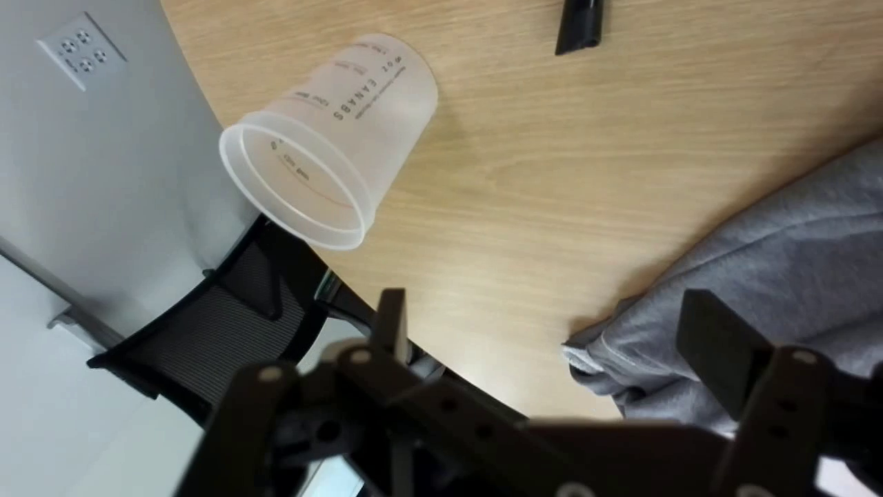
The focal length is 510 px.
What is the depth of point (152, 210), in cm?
126.2
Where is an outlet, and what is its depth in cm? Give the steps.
Position in the image: (78, 45)
Endpoints: (63, 71), (105, 36)
Size in pixels = √((105 - 63)² + (71 - 36)²) = 55 px
Actual size ≈ 12.1 cm
Depth = focal length × actual size / size in pixels = 510 × 12.1 / 55 = 112.2 cm
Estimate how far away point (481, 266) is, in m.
0.465
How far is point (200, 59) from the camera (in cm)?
41.1
